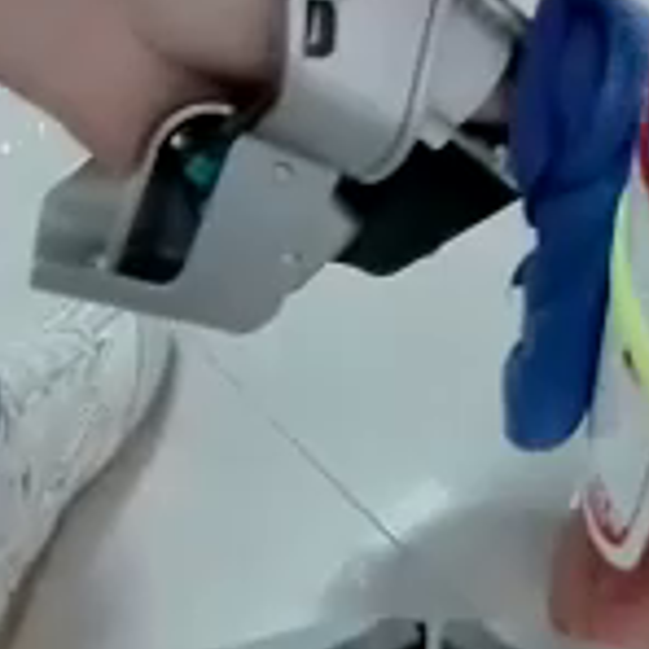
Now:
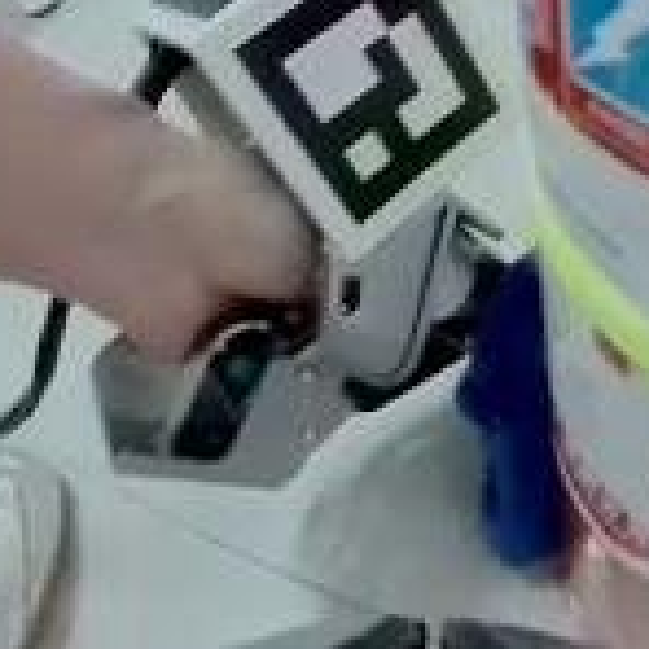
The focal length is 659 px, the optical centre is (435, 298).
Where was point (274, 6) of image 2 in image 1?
moved
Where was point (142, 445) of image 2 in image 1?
moved
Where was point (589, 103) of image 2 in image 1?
out of view
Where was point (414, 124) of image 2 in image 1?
moved
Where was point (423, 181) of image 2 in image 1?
moved
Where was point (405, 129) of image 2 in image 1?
moved
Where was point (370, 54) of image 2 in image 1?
moved
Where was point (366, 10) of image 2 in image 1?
moved
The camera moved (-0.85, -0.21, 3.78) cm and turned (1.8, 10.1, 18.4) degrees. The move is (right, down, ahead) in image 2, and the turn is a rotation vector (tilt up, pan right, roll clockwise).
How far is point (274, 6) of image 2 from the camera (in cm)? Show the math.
Same point in image 1: it moved, so can't triangulate
Depth ≈ 13.7 cm
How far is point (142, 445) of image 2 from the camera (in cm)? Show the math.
Same point in image 1: it moved, so can't triangulate
Depth ≈ 18.7 cm
